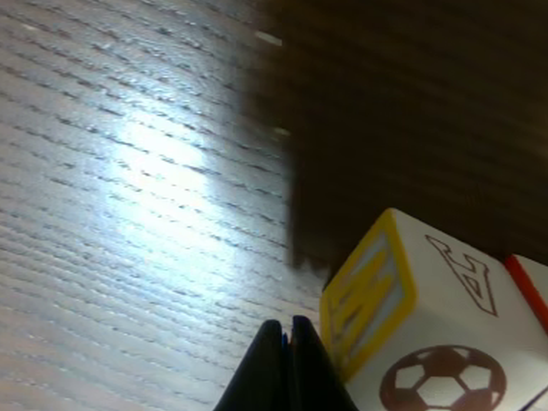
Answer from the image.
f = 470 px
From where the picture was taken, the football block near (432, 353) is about 7.8 centimeters away.
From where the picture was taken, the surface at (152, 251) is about 10.7 centimeters away.
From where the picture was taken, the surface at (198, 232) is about 10.4 centimeters away.
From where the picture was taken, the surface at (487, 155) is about 9.1 centimeters away.
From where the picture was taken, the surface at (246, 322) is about 11.6 centimeters away.
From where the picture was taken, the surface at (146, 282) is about 11.2 centimeters away.
